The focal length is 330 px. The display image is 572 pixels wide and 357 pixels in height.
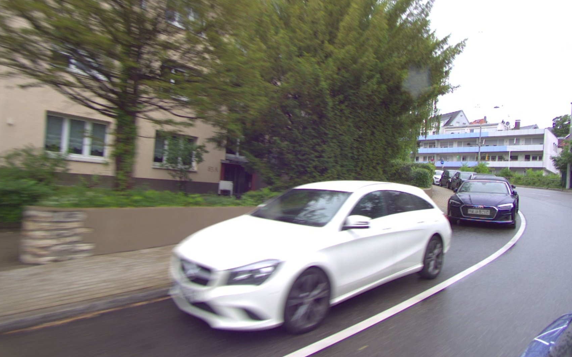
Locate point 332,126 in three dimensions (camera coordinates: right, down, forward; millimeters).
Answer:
(1218, -1327, 8770)

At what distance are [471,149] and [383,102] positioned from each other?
209ft

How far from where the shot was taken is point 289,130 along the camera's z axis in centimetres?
894

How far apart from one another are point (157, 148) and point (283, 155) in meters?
6.51

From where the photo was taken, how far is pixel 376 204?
4538 mm

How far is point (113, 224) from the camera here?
5.30 meters

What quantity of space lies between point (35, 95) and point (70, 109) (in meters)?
0.98

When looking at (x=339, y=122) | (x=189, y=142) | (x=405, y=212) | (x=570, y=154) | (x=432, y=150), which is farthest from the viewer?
(x=432, y=150)

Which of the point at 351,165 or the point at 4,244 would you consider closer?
the point at 4,244

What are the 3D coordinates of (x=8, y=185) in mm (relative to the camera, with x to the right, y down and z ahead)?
(-6362, 157, 7481)

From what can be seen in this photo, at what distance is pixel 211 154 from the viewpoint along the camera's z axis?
14.6 meters

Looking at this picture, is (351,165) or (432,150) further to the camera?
(432,150)

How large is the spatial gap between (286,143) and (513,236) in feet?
20.1

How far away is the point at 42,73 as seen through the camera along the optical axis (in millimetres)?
5228

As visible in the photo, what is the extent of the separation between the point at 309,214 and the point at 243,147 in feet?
17.6

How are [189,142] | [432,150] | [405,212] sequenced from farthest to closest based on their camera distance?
[432,150]
[189,142]
[405,212]

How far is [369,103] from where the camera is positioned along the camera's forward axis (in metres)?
9.52

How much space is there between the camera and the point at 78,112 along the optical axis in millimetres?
10793

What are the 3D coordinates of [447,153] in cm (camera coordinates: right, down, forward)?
(3346, -498, 6975)

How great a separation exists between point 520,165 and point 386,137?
63.0 meters

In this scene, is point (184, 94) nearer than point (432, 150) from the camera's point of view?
Yes

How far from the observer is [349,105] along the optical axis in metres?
8.94

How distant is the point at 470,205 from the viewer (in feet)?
33.3
